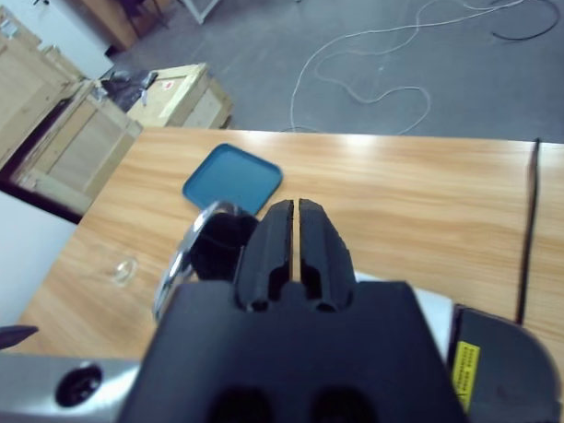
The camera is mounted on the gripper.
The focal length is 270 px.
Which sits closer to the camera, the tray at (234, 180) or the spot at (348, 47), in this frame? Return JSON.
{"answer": "tray at (234, 180)"}
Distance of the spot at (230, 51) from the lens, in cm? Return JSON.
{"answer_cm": 267.5}
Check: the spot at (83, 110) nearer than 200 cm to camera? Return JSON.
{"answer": true}
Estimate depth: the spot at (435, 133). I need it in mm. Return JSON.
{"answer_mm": 1348}
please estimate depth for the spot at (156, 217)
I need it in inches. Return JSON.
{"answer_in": 26.9}
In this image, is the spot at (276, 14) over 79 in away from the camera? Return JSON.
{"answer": true}
